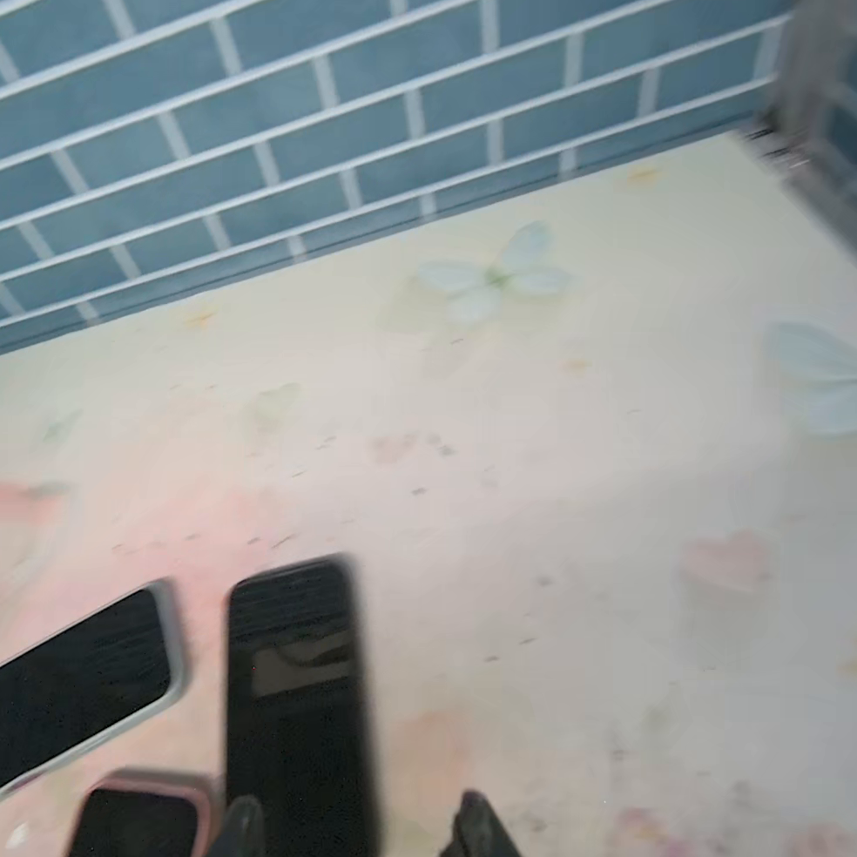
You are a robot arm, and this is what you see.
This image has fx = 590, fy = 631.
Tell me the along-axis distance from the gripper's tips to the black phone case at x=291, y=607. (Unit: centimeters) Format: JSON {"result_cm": 20.4}
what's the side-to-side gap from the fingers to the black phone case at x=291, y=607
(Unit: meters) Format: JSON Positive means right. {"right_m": -0.029}
